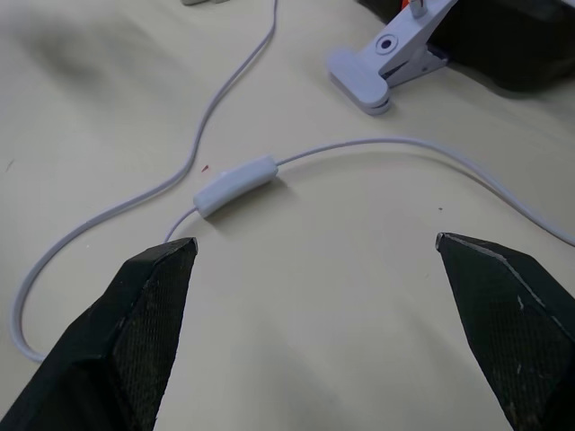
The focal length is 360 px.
Question: Next, the distance between the surface at (x=189, y=101) and the surface at (x=99, y=71). Roughly is fine.
Answer: 10 cm

Question: Could you estimate how far the surface at (x=179, y=92) is from the camera? Roughly is fine.
Answer: 30 cm

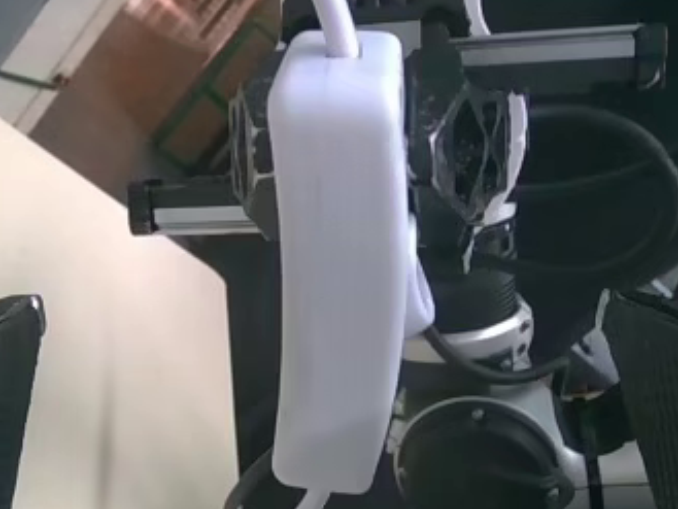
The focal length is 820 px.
Question: Next, the distance between the surface at (x=303, y=328) and the surface at (x=71, y=470). Roughly is fine.
Answer: 27 cm

Question: Could you estimate how far the surface at (x=499, y=442) is from the camera? Roughly is fine.
Answer: 31 cm

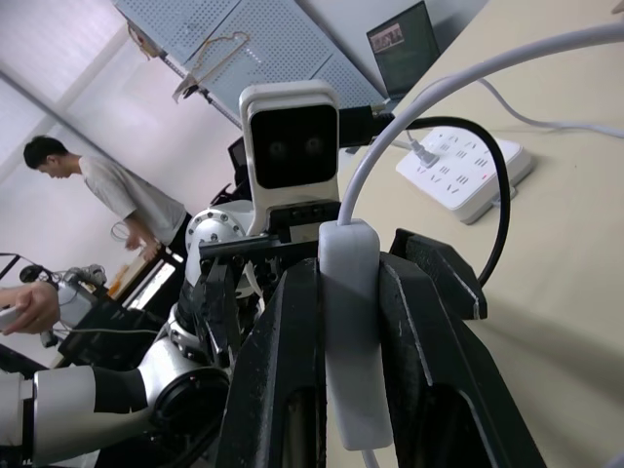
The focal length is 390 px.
Question: Next, the distance between the surface at (x=464, y=357) and the surface at (x=520, y=341). Roughly is fine.
Answer: 23 cm

Question: Could you estimate how far the surface at (x=498, y=66) is from the camera? Roughly is fine.
Answer: 8 cm

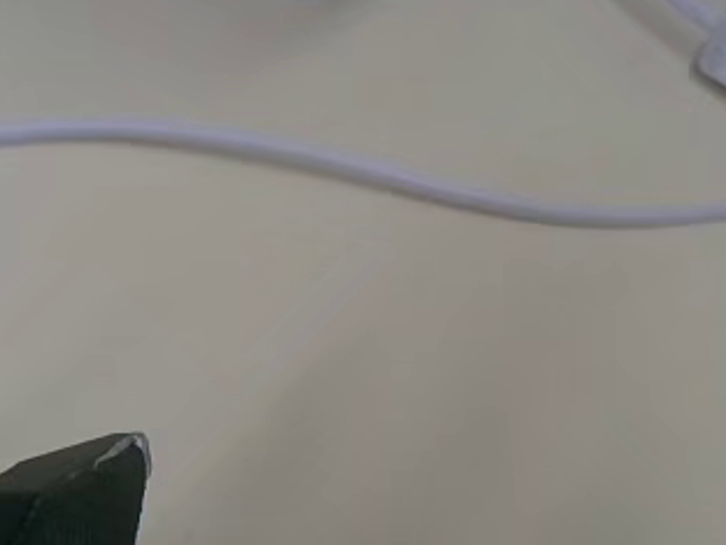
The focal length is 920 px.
Question: Next, the distance between the surface at (x=82, y=529) and the surface at (x=406, y=399). Roughly is fine.
Answer: 12 cm

Question: Could you estimate how far the surface at (x=389, y=175) is from the camera? Roughly is fine.
Answer: 24 cm

